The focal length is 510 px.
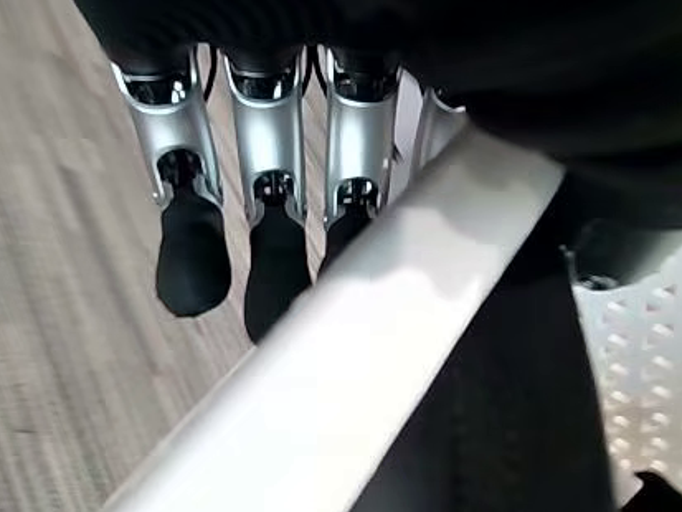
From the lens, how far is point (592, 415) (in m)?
0.074

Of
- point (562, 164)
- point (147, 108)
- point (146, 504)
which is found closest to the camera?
point (146, 504)

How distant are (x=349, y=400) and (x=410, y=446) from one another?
0.013m

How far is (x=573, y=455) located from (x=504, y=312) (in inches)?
0.80

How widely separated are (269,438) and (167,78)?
0.286 feet

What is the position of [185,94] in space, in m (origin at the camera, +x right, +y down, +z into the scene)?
(-0.037, -0.038, 0.121)

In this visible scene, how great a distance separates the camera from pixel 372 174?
14.8 cm

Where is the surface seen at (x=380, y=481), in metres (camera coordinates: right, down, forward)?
(0.005, 0.028, 0.064)

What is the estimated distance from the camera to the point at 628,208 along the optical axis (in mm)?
78

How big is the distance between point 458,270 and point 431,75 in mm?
26

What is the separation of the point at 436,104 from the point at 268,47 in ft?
0.093

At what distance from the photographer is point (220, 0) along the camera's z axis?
6.7 centimetres

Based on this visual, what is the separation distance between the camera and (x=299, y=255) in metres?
0.142

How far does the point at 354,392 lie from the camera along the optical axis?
0.060 m

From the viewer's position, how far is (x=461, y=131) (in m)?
0.078

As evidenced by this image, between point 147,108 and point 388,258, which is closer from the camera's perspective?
point 388,258

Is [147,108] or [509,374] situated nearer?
[509,374]

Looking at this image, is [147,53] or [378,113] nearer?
[147,53]

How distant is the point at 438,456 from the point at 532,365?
0.019 meters

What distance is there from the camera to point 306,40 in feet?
0.241

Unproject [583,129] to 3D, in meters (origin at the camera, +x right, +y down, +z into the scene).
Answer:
(0.030, -0.015, 0.063)

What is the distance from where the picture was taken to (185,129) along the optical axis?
0.419 ft

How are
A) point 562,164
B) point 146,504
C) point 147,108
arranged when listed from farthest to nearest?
point 147,108
point 562,164
point 146,504
